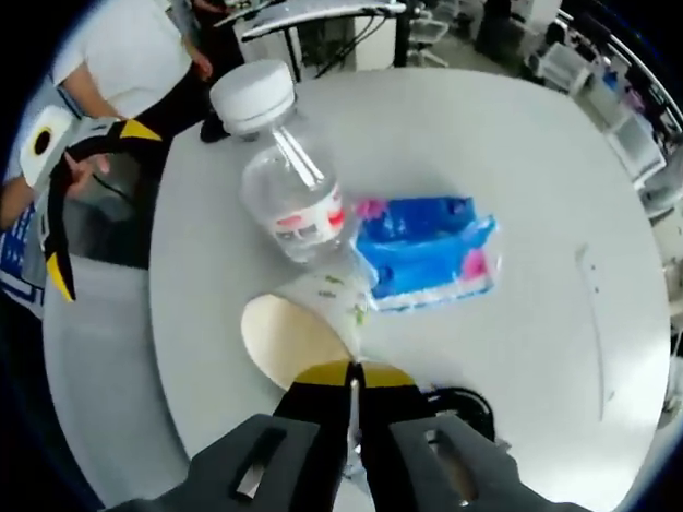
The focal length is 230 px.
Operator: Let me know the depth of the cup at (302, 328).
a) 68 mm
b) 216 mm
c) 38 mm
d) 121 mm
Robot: d
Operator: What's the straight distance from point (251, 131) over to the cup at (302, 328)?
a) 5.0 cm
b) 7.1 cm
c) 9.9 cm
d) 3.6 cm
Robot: c
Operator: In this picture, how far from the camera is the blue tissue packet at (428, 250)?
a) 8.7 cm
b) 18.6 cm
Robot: b
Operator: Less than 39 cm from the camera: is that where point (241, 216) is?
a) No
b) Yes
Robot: b
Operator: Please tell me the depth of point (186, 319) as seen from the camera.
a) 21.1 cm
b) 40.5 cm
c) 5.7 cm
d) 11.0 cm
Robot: a
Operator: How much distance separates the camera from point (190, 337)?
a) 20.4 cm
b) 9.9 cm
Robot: a
